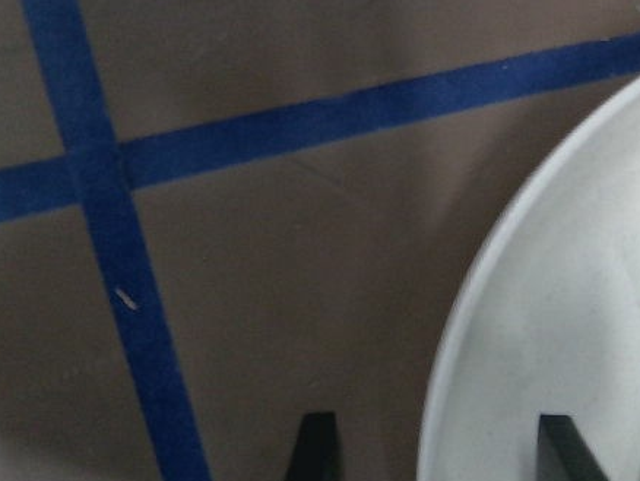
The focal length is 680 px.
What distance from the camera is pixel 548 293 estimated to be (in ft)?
0.526

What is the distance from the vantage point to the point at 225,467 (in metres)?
0.158

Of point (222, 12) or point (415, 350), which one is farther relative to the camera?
point (415, 350)

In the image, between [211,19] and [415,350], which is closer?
[211,19]

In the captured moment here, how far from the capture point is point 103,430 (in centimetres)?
14.9

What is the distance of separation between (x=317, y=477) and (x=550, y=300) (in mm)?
71

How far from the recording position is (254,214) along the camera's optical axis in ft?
0.504

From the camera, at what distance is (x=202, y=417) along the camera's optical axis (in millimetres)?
155

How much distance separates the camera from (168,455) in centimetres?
15.4

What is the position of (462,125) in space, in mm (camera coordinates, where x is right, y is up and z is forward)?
(35, 28, 165)

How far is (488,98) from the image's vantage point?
0.166 meters

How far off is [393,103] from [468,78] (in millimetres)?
21

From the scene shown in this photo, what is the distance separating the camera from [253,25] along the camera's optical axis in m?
0.149

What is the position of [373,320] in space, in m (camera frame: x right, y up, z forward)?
(0.013, -0.020, 0.164)

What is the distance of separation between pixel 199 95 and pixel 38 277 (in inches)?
1.97

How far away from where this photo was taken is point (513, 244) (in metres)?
0.157

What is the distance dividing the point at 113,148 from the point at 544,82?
105 mm

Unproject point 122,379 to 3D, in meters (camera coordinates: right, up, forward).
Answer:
(-0.042, -0.030, 0.149)

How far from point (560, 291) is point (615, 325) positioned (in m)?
0.020

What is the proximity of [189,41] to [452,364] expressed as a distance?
0.093 metres
